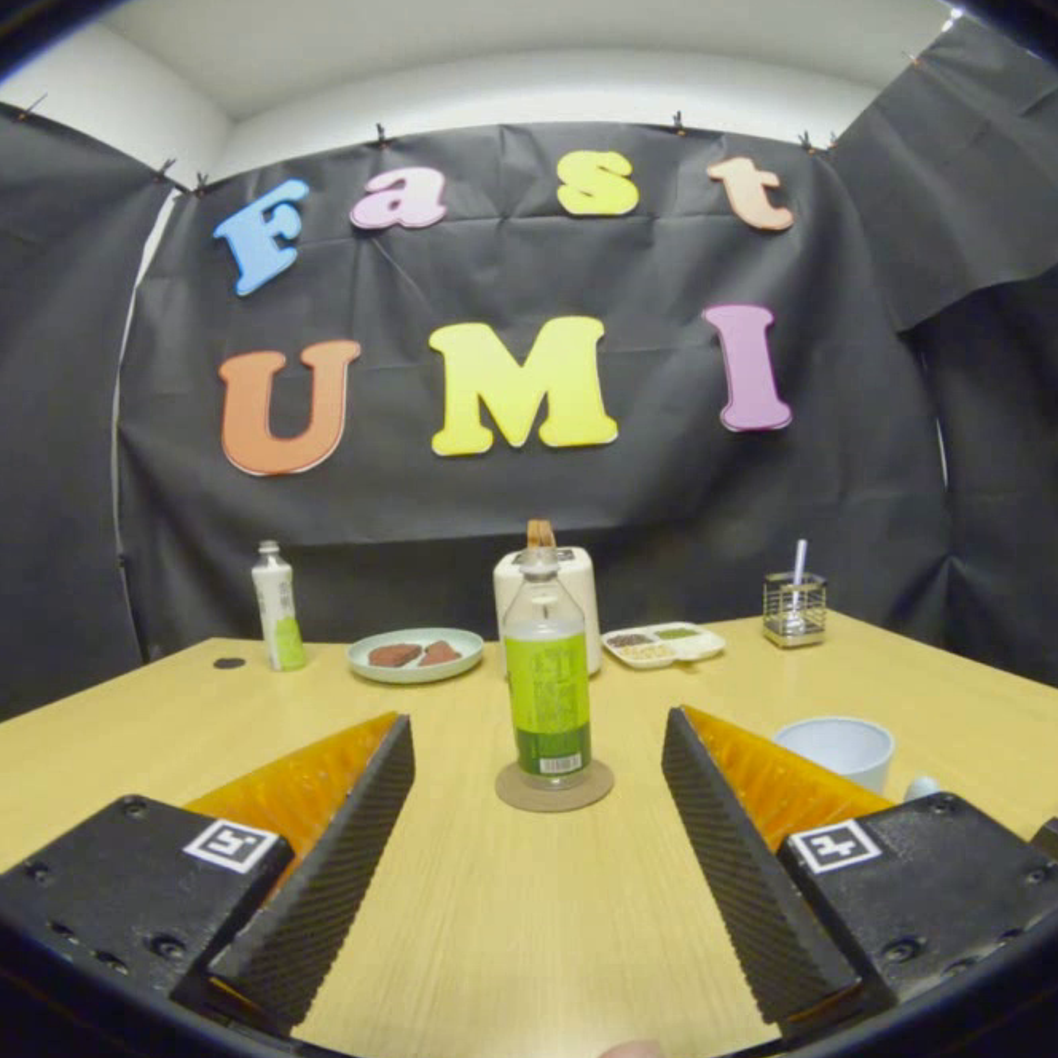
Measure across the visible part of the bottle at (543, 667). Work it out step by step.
Real span ≈ 5.6 cm
Edges: (507, 669), (585, 666)
Apparent span = √((585 - 507)² + (669 - 666)²) = 78 px
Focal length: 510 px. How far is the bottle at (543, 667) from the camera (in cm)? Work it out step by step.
Distance from the camera = focal length × real span / apparent span = 510 × 5.6 / 78 = 36.6 cm
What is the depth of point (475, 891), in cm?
20.8
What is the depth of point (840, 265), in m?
0.90
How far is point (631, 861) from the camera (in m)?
0.23
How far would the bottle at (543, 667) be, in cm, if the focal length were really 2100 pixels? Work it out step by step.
Distance from the camera = focal length × real span / apparent span = 2100 × 5.6 / 78 = 150.8 cm
